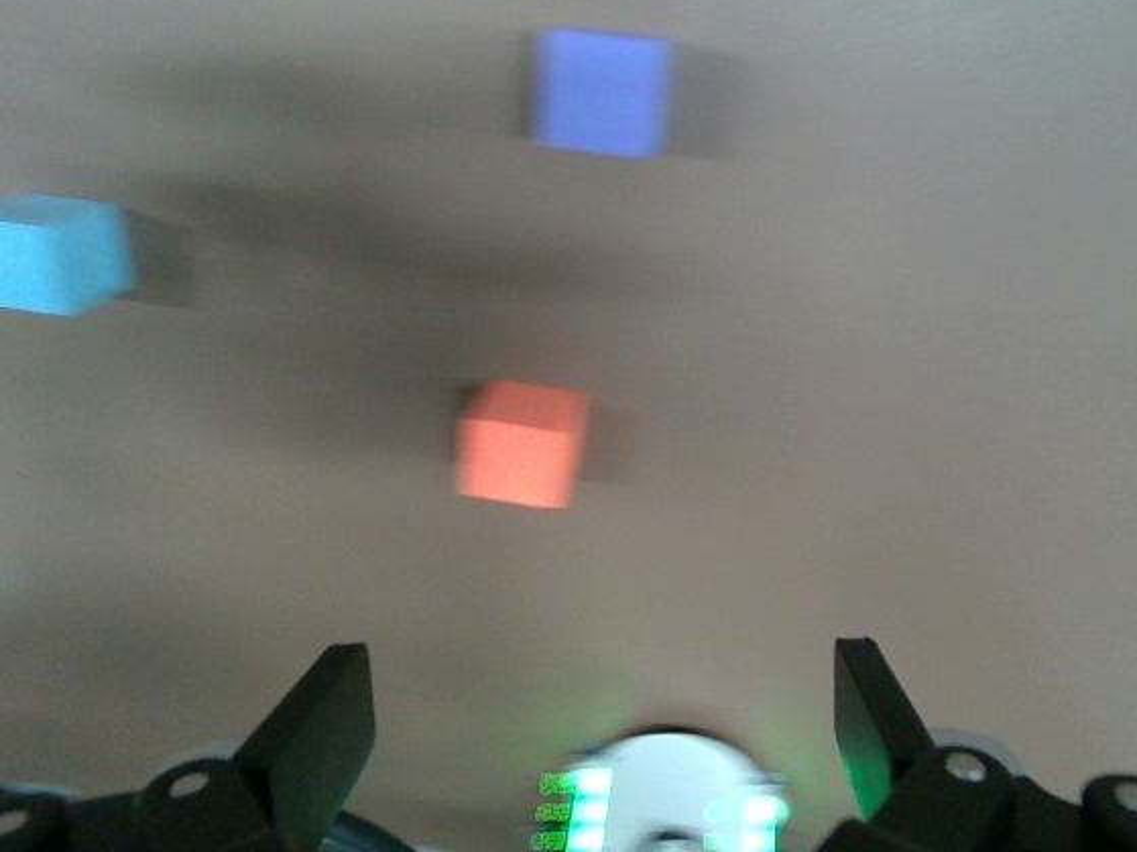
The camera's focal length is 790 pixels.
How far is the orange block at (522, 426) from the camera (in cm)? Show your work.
Physical size ≈ 8.4 cm
Opposite edges: (510, 503), (529, 385)
Apparent size = √((529 − 510)² + (503 − 385)²) = 120 px
Distance = focal length × physical size ÷ apparent size = 790 × 8.4 ÷ 120 = 55.3 cm
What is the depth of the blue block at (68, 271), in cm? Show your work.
Physical size ≈ 8.0 cm
Opposite edges: (68, 198), (68, 314)
Apparent size = 314 − 198 = 116 px
Distance = focal length × physical size ÷ apparent size = 790 × 8.0 ÷ 116 = 54.5 cm
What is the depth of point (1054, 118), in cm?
45.1
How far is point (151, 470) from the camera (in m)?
0.637
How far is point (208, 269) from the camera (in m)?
0.553
